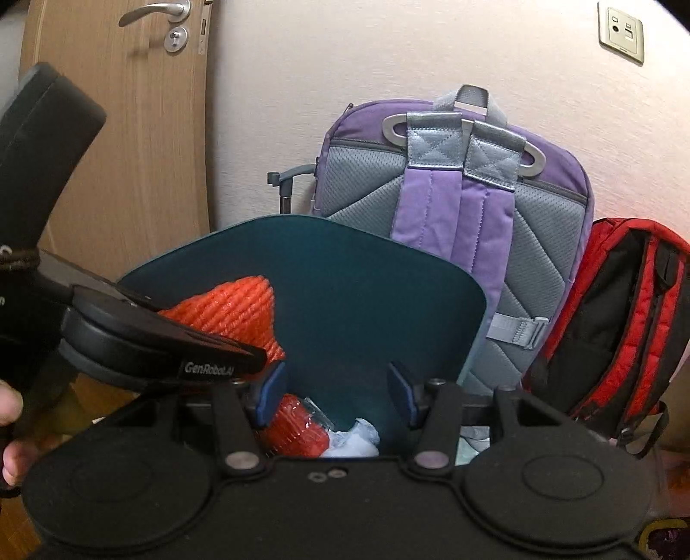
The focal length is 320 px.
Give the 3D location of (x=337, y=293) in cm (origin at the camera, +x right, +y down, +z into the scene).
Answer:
(-0.4, 0.1, 31.1)

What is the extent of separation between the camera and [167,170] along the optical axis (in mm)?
515

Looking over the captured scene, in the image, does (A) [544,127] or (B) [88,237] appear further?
(B) [88,237]

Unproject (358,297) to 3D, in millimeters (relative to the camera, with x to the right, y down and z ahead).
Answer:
(16, 5, 302)

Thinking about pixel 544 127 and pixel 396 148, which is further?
pixel 544 127

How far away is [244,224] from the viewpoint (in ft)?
0.882

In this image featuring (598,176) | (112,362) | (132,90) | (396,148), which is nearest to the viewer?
(112,362)

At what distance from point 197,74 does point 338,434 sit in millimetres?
603

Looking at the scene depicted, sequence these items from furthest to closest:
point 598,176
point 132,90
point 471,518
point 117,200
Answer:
1. point 117,200
2. point 132,90
3. point 598,176
4. point 471,518

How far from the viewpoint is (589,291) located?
0.338m

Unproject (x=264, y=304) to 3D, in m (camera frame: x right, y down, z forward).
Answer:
(-0.045, 0.007, 0.187)

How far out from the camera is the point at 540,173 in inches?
8.94

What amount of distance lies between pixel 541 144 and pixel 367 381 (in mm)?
289

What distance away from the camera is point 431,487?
49 millimetres

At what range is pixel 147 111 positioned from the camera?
453mm

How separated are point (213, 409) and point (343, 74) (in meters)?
0.504

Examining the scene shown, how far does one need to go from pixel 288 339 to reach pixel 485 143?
0.278 meters

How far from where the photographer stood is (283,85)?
46.1 cm

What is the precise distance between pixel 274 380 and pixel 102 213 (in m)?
0.748

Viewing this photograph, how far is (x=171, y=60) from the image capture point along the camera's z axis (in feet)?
1.294

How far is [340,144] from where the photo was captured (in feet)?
0.948

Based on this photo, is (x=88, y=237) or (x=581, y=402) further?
(x=88, y=237)

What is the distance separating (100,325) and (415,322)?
24.3 cm
